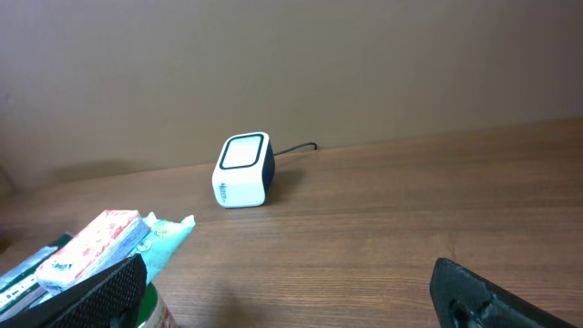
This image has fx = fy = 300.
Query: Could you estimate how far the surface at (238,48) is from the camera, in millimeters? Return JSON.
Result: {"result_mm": 567}
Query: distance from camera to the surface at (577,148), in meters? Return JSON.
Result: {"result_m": 0.427}
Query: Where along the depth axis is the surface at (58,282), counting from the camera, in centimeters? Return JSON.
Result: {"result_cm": 20.9}
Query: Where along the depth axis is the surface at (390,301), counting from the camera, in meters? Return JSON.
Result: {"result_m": 0.283}
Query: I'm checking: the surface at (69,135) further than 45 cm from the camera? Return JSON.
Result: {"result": true}
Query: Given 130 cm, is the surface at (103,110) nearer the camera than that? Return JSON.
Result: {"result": true}
